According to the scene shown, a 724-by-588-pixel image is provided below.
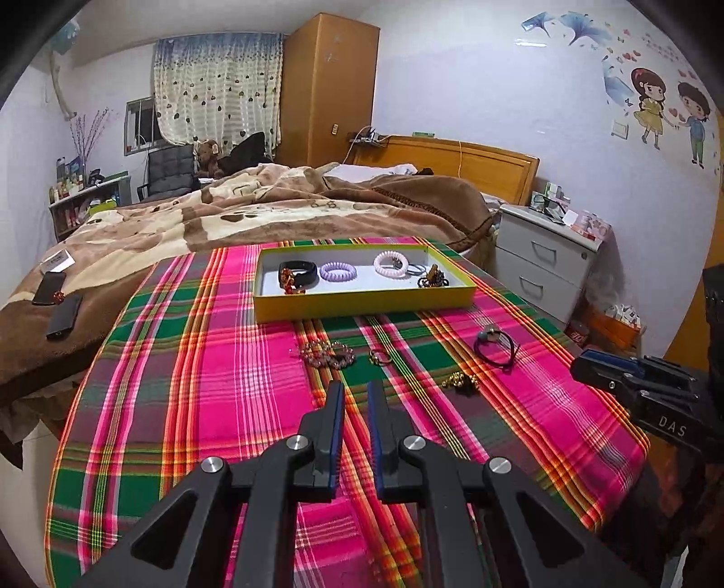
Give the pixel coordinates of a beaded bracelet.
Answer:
[327, 354]

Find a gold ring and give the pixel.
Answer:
[380,358]

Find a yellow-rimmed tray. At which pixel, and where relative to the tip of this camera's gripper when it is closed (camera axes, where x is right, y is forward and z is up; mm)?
[362,304], offset (5, 186, 48)

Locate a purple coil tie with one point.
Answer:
(338, 272)

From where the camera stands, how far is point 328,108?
170.1cm

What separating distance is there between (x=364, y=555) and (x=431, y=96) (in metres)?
2.117

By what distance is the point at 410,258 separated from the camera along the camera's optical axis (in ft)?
1.534

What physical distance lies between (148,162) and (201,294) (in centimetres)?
248.9

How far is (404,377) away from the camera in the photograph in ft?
0.814

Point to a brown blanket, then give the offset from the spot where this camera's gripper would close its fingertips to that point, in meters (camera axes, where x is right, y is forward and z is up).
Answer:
(272, 213), offset (-0.300, 0.755, 0.392)

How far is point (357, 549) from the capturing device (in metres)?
0.119

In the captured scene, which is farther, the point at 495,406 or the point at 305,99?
the point at 305,99

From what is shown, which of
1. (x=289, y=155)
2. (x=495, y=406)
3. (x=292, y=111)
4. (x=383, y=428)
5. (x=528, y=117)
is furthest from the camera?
(x=289, y=155)

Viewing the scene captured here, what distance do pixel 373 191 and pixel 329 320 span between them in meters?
0.997

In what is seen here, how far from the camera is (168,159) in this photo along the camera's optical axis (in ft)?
5.660

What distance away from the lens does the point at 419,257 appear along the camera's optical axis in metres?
0.471

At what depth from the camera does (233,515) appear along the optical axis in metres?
0.055

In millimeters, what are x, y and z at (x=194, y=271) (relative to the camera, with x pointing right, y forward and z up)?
(-268, 395, 74)

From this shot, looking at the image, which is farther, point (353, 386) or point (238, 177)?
point (238, 177)

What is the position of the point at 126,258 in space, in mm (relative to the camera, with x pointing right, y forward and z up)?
(-615, 533, 153)

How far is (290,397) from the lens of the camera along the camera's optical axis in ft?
0.710

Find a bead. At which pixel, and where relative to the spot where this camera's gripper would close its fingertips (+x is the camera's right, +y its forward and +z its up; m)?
[496,346], offset (0.160, 0.164, -0.001)

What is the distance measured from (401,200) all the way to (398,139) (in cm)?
98.3
